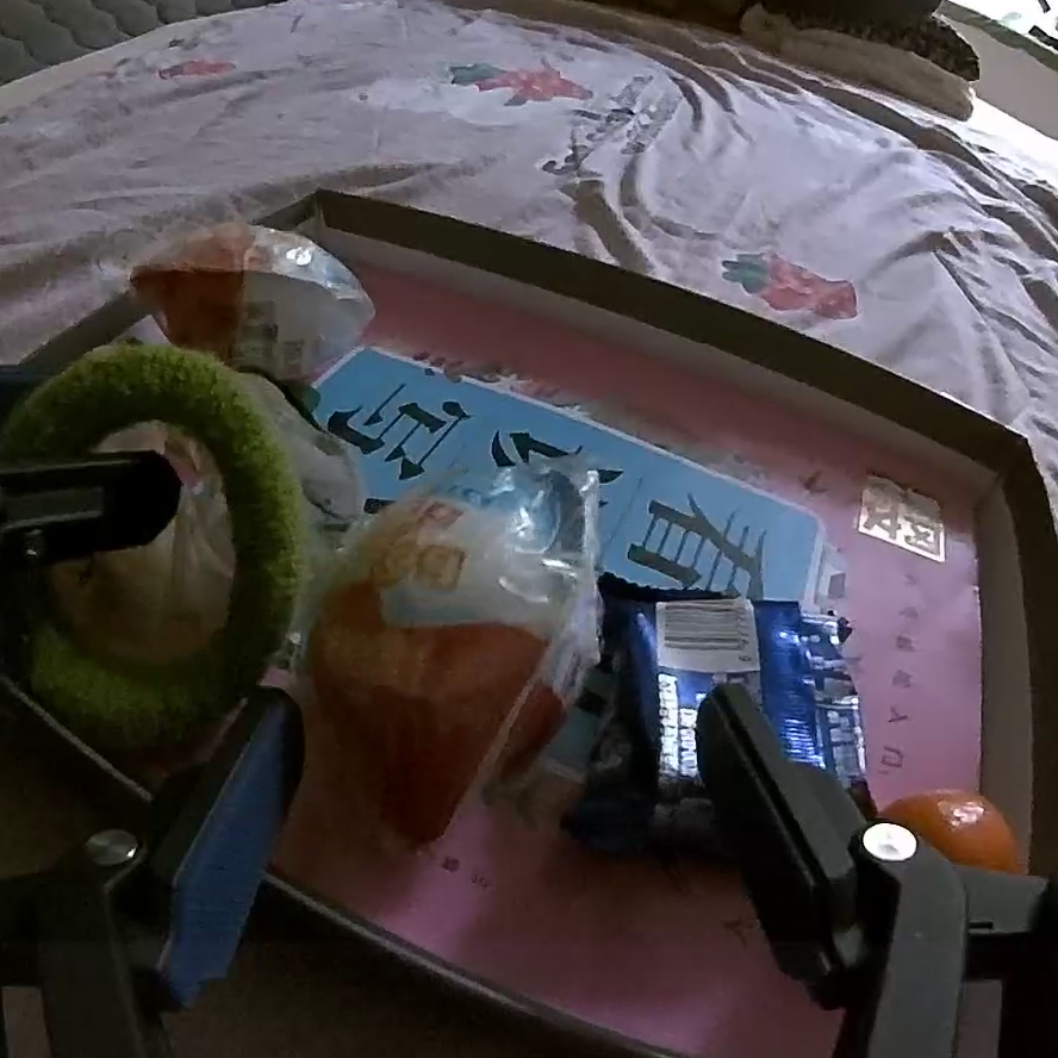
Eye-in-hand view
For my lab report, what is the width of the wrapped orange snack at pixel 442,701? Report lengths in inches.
~2.3 inches

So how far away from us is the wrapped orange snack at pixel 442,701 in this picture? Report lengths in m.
~0.108 metres

